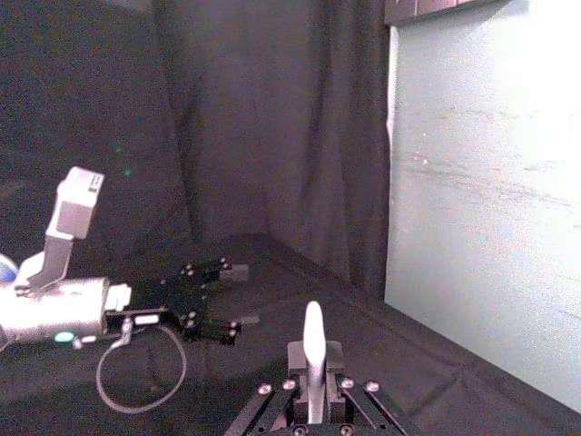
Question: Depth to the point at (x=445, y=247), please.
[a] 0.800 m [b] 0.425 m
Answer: a

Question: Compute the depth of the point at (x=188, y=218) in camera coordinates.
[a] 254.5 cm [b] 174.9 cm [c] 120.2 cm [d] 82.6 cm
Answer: d

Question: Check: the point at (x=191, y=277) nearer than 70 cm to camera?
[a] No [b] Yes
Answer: b

